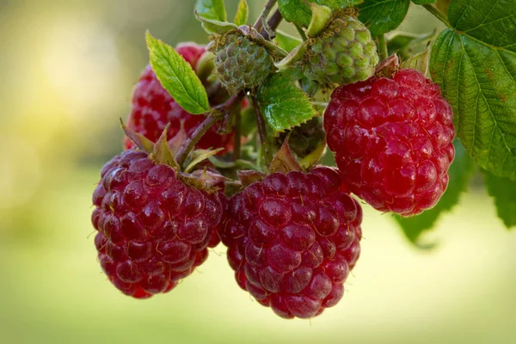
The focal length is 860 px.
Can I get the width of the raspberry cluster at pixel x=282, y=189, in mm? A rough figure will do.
The breadth of the raspberry cluster at pixel x=282, y=189 is about 58 millimeters.
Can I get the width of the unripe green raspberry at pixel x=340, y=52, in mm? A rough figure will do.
The breadth of the unripe green raspberry at pixel x=340, y=52 is about 10 millimeters.
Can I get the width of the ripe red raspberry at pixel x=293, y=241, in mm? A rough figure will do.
The breadth of the ripe red raspberry at pixel x=293, y=241 is about 21 millimeters.
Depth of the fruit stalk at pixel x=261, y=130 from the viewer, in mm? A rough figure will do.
The fruit stalk at pixel x=261, y=130 has a depth from the camera of 140 millimeters.
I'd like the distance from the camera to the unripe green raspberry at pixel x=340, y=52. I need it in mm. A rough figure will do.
In camera coordinates, the unripe green raspberry at pixel x=340, y=52 has a depth of 117 millimeters.
